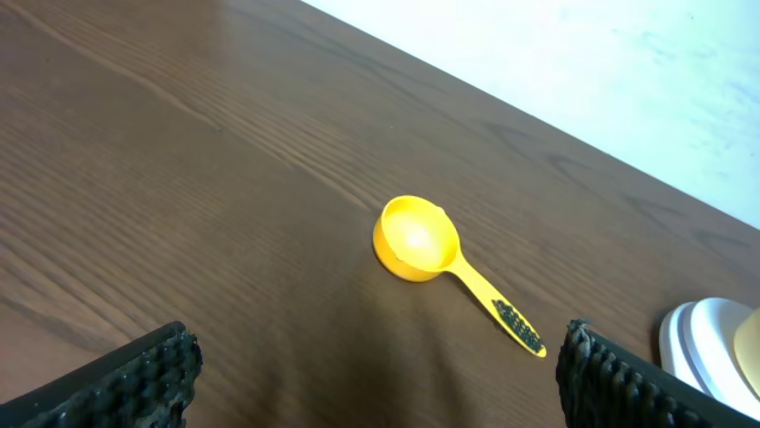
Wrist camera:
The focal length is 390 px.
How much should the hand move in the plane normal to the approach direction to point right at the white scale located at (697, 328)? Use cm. The gripper should go 24.2cm right and 13.6cm down.
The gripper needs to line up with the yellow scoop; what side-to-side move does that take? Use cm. It comes to 2.6cm right.
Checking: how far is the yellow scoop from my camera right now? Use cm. Maybe 30.1cm.
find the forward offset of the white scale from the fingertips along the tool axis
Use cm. 15.5cm ahead.
